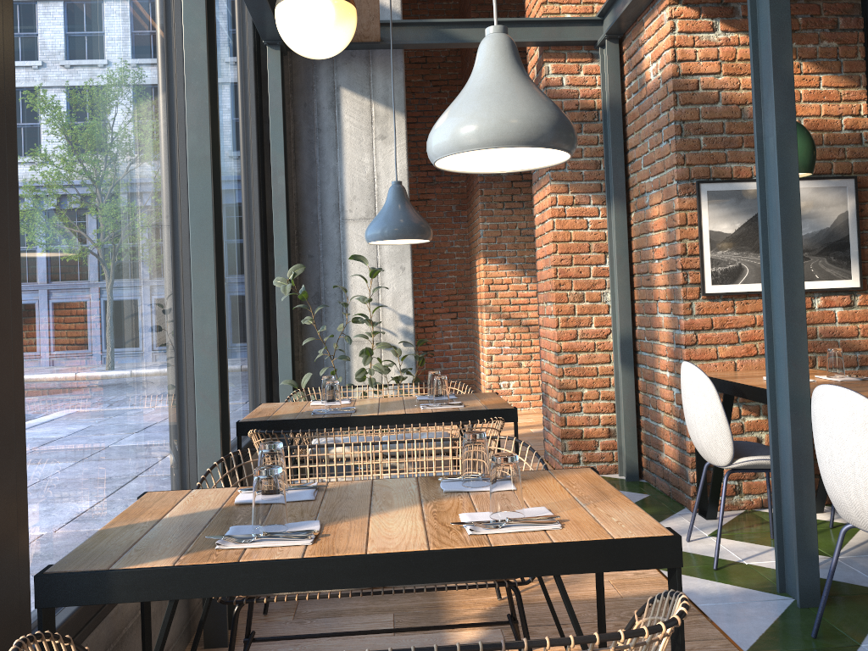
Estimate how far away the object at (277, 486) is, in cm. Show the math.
Opposite edges: (280, 466), (252, 534)
Real size ≈ 16.1 cm
Size in the image = √((280 - 252)² + (534 - 466)²) = 74 px
Focal length ≈ 750 px
Distance from the camera = focal length · real size / size in the image = 750 · 16.1 / 74 = 163.2 cm
